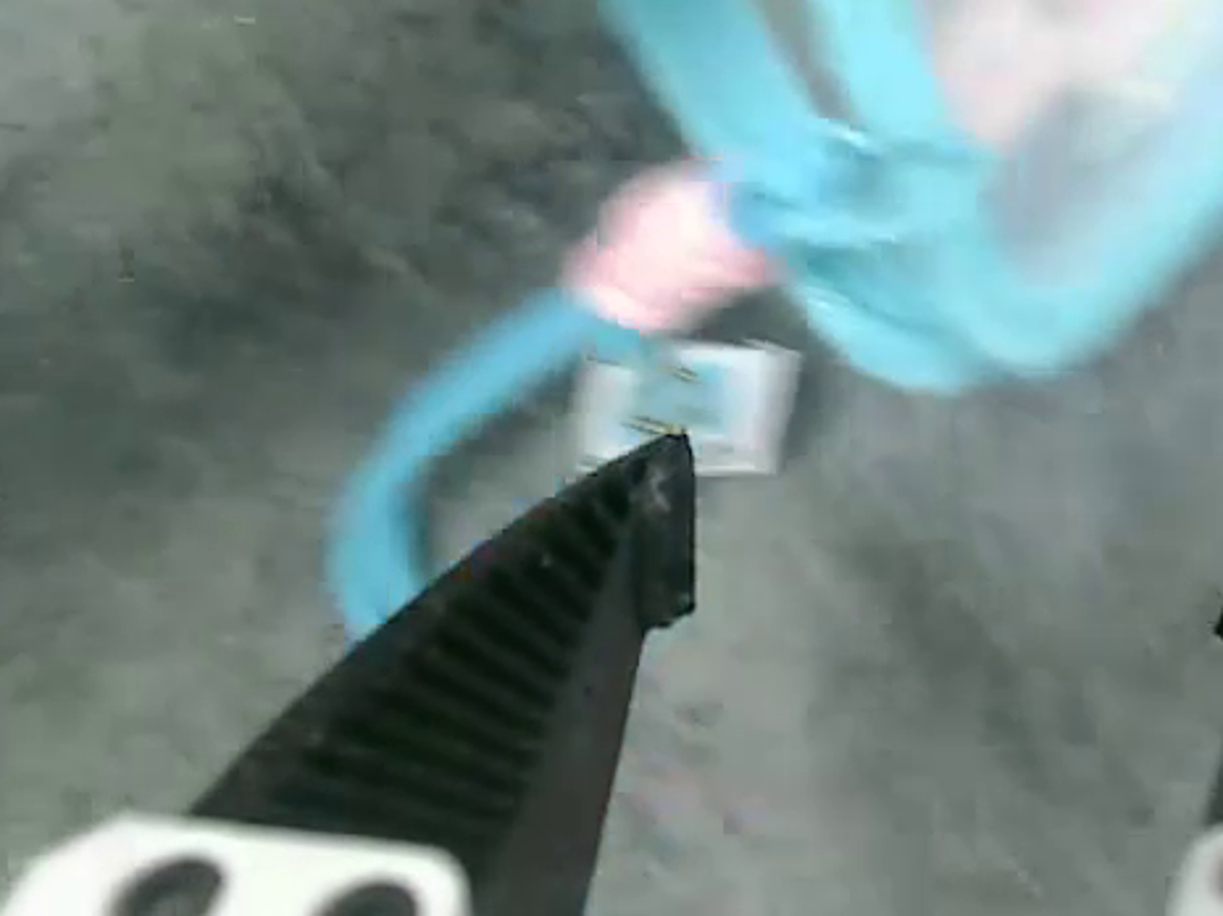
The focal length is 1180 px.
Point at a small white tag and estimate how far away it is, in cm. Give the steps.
Pixel: (690, 406)
Edge pixels: (574, 406), (790, 412)
Span in pixels = √((790 − 574)² + (412 − 406)²) = 216 px
True span ≈ 3.8 cm
Depth = focal length × true span ÷ span in pixels = 1180 × 3.8 ÷ 216 = 20.8 cm
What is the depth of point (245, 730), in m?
0.189
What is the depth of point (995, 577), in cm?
21.7
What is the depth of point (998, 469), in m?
0.219
